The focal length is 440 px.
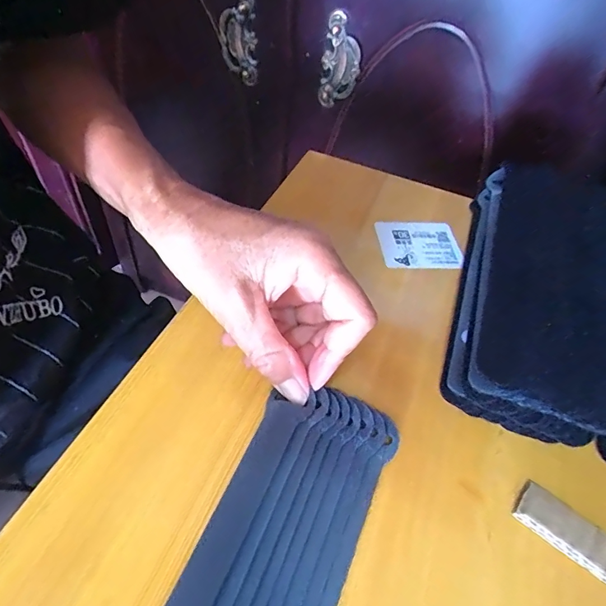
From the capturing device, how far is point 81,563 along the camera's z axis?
0.574 feet

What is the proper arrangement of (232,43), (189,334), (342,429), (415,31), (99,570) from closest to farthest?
(99,570)
(342,429)
(189,334)
(415,31)
(232,43)

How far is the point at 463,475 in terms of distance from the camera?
8.34 inches

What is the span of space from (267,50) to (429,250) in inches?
11.70

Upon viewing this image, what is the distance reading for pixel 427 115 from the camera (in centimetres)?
54.0

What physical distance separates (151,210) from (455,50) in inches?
14.78

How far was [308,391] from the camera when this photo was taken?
0.22m

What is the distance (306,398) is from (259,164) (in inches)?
15.90

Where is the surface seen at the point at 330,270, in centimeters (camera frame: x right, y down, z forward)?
(1.3, -1.5, 20.5)

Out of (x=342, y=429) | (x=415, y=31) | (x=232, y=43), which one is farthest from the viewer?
(x=232, y=43)

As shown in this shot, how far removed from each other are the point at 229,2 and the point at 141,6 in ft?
0.33

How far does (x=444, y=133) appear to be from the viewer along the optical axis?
1.713ft

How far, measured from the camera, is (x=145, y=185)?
0.717 feet

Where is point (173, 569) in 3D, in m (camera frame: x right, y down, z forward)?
(-0.052, 0.107, 0.175)

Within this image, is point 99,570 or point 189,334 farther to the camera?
point 189,334

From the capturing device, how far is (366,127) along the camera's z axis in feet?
2.14

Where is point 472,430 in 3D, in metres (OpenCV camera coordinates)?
(0.088, 0.066, 0.225)

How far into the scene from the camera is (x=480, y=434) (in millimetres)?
225

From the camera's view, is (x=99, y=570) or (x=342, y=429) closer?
(x=99, y=570)

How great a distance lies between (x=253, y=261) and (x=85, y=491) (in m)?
0.13

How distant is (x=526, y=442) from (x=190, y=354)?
184 millimetres

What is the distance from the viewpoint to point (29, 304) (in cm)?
29.2
